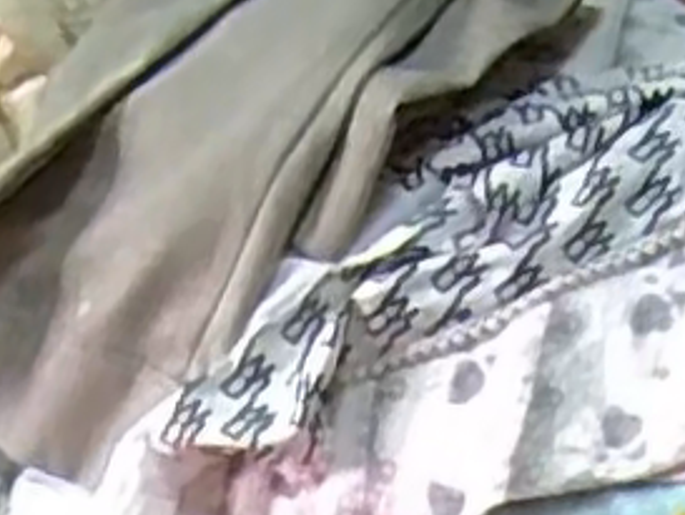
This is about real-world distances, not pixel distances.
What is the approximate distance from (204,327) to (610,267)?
0.808 ft

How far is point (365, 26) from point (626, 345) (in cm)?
26.8

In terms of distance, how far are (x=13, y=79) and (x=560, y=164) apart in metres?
0.378

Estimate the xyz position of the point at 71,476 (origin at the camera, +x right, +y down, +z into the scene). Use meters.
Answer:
(-0.163, 0.132, 0.973)

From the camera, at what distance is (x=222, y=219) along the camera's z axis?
0.974 meters

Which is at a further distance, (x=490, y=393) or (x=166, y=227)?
(x=166, y=227)

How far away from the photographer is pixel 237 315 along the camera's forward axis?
92.9cm

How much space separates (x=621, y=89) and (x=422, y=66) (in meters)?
0.126

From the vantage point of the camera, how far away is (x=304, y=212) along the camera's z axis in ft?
3.097

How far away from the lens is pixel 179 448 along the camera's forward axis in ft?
2.910

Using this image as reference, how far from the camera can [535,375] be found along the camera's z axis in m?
0.857

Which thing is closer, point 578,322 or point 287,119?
point 578,322

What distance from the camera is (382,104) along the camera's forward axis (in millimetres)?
931

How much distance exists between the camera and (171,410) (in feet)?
2.882

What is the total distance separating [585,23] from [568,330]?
0.930 ft

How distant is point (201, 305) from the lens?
37.64 inches

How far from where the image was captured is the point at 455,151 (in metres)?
0.961

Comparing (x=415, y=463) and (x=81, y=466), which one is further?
(x=81, y=466)

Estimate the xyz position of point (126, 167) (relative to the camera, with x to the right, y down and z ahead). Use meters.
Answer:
(-0.132, -0.056, 0.992)

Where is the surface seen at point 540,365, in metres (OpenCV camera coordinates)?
(0.109, 0.059, 0.860)

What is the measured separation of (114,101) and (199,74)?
0.057m
